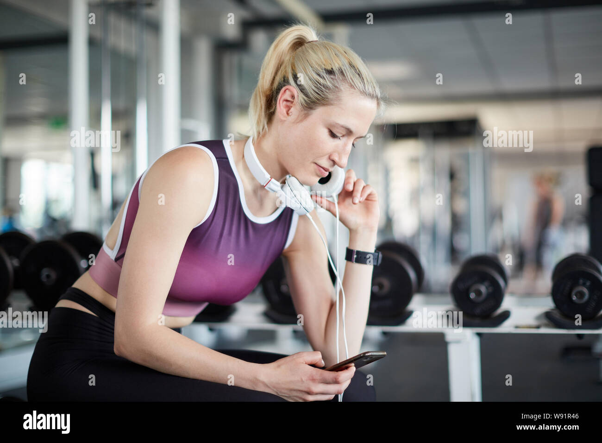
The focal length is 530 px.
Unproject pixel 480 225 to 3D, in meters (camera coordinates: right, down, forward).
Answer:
(2.19, 0.05, 6.50)

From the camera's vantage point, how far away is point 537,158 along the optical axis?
43.6 ft

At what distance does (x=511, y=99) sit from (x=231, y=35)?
4.67 metres

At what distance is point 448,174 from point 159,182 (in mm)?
6146

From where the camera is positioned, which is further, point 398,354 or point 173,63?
point 398,354

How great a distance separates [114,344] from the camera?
1.00 meters

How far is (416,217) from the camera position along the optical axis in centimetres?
712

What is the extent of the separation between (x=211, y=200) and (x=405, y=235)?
675 centimetres

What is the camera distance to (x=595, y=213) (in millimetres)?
2203

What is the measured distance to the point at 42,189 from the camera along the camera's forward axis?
534 centimetres

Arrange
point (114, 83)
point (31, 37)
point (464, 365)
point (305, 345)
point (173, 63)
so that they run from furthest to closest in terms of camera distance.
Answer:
point (114, 83), point (31, 37), point (305, 345), point (173, 63), point (464, 365)

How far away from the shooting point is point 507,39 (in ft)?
17.2

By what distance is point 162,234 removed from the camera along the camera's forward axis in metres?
0.95

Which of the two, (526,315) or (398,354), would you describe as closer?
(526,315)

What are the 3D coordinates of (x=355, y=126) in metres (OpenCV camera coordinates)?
(0.11, -0.19, 1.06)

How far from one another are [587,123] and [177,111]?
8701 mm

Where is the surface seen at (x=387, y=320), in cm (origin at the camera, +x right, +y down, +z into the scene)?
(31, 35, 189)

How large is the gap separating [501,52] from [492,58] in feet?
0.77

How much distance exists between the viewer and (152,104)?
5.07m

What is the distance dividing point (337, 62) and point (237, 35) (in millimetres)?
4265

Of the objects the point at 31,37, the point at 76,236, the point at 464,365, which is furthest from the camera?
the point at 31,37

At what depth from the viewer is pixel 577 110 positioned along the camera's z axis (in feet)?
27.7

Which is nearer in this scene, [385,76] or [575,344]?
[575,344]
